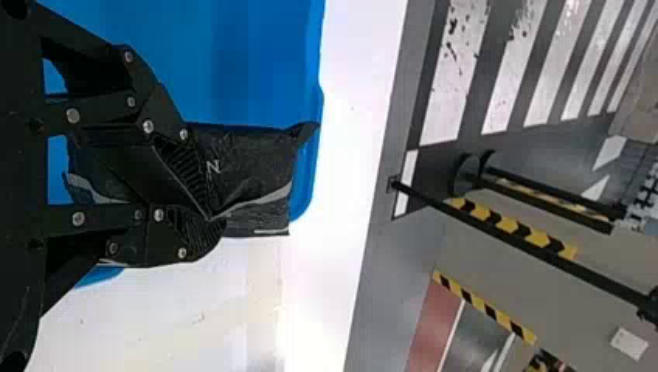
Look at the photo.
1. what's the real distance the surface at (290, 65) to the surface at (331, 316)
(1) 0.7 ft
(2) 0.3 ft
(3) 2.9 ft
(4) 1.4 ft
4
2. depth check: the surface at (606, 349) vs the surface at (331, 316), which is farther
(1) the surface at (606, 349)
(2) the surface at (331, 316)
1
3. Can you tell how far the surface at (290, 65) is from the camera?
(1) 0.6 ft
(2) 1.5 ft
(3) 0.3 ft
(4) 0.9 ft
4
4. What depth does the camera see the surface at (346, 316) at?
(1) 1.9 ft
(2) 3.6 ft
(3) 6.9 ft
1
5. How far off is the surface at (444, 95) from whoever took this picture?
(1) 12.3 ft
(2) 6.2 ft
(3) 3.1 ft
2
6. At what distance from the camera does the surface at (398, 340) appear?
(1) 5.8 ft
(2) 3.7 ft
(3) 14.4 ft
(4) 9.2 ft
4
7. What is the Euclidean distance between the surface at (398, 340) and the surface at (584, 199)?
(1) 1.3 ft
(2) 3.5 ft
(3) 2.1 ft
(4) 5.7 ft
4
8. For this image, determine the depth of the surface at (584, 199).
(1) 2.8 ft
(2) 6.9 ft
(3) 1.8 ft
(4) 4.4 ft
2
